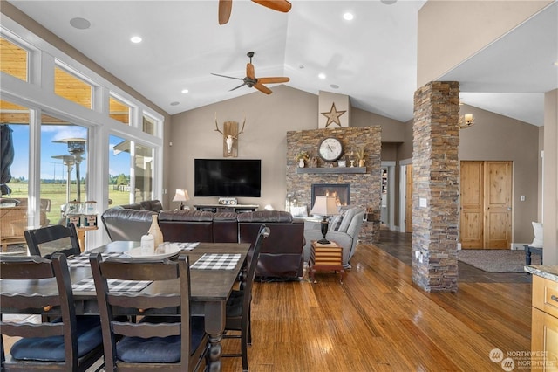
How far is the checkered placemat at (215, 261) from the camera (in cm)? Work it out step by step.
Edge pixels: (195, 261), (238, 261)
Real size ~ 30.8 cm
Apparent size = 238 - 195 = 43 px
Focal length ~ 290 px
Depth = focal length * real size / apparent size = 290 * 30.8 / 43 = 207.7 cm
